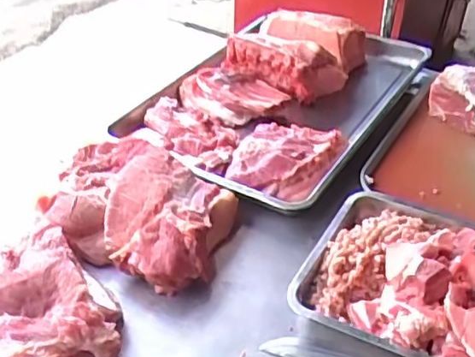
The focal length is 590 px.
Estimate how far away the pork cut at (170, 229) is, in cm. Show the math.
Edges: (106, 206), (212, 275)
True span ≈ 17.5 cm
Span in pixels = √((212 - 106)² + (275 - 206)²) = 126 px
Depth = focal length × true span / span in pixels = 590 × 17.5 / 126 = 81.9 cm
